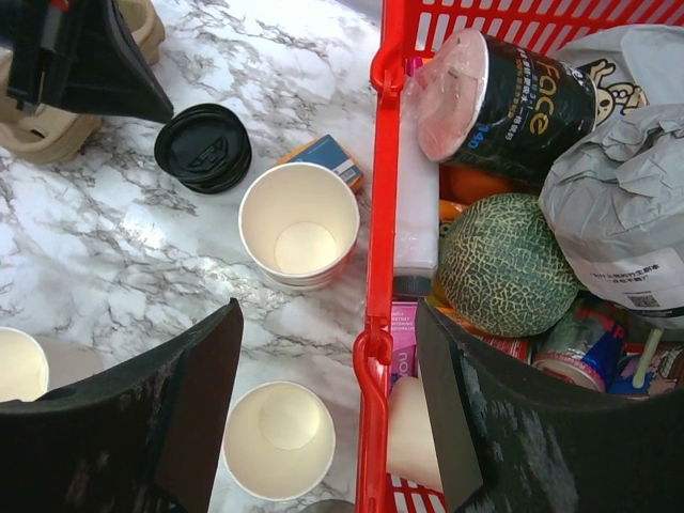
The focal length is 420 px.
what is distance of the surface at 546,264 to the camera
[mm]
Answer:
Its depth is about 303 millimetres.
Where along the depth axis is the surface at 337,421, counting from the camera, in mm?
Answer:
Approximately 432 millimetres.
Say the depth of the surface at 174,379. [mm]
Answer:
Roughly 90 millimetres from the viewpoint.
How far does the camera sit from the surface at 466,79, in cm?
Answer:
29.3 centimetres.
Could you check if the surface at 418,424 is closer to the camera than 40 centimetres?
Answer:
Yes
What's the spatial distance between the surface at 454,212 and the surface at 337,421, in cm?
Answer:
That's roughly 24.7 centimetres.
